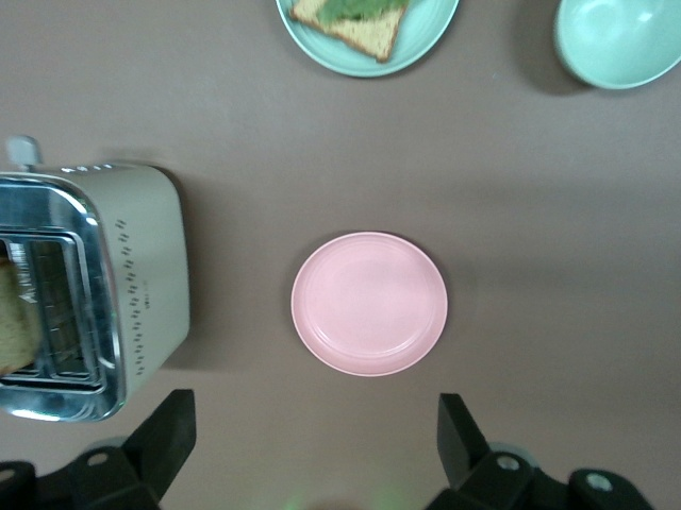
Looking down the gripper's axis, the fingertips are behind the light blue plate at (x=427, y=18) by 12 inches.
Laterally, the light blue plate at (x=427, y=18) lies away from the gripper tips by 4 inches right.
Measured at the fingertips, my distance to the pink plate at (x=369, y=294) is 15 inches.
